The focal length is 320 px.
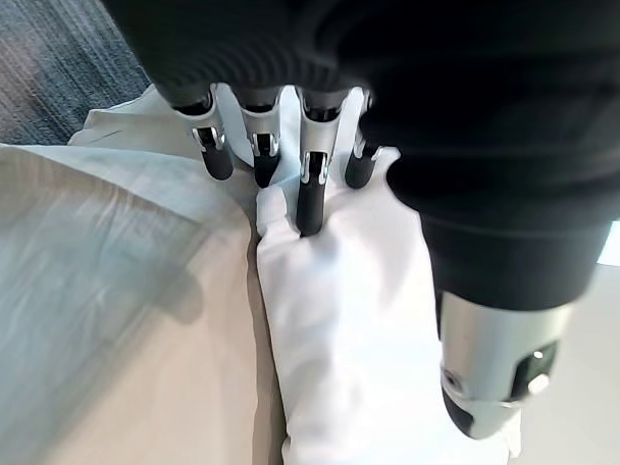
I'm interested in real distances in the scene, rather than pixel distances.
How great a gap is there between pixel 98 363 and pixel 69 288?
33mm

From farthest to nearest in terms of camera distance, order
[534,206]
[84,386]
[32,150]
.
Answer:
1. [32,150]
2. [84,386]
3. [534,206]

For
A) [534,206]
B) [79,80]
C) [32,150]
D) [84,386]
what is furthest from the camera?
[79,80]

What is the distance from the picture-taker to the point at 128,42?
73mm

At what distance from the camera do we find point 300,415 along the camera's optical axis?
135mm

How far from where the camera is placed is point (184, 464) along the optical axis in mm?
111

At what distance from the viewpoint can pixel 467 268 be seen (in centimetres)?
6.5

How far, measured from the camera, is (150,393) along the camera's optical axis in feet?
0.353

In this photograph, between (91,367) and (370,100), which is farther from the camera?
(91,367)

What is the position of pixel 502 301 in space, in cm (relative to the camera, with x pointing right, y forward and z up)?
(4.0, 6.6, -1.4)

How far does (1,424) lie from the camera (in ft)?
0.307

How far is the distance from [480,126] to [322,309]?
10.2 centimetres

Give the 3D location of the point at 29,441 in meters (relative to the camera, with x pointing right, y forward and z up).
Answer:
(-0.085, 0.092, -0.063)

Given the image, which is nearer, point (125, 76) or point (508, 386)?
point (508, 386)

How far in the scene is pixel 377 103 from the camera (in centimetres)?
6.2

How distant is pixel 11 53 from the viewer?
0.518 m

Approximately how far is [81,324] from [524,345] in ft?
0.440

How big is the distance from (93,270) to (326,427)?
114 mm

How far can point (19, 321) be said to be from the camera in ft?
0.364

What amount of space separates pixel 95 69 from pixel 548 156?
0.763m

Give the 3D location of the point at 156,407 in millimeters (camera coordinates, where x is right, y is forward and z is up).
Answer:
(-54, 108, -61)

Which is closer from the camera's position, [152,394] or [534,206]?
[534,206]

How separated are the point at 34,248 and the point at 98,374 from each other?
62 mm
